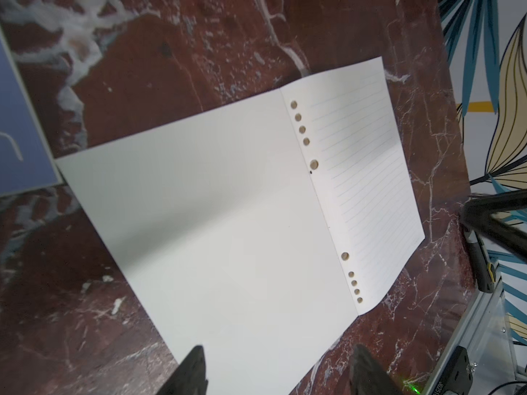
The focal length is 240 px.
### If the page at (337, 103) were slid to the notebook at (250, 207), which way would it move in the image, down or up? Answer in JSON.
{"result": "down"}

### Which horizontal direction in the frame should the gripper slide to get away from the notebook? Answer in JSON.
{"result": "right"}

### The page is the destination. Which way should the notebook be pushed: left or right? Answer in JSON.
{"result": "right"}

